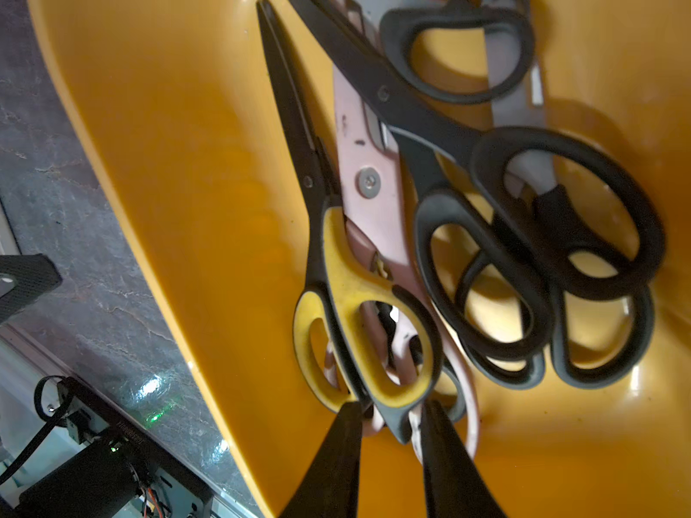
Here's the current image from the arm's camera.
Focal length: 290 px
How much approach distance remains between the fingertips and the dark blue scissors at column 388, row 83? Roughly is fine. about 5 cm
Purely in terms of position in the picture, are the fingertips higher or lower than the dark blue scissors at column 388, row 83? lower
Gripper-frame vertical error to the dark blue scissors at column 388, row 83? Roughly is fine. up: 9 cm
